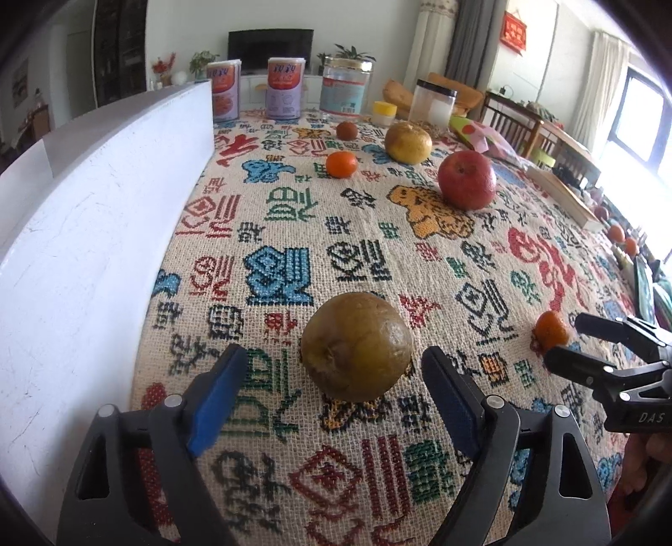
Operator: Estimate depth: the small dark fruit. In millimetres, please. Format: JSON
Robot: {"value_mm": 337}
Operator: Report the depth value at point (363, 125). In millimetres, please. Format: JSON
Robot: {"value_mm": 428}
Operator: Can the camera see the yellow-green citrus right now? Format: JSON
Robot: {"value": true}
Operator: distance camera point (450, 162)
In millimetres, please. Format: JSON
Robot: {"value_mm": 236}
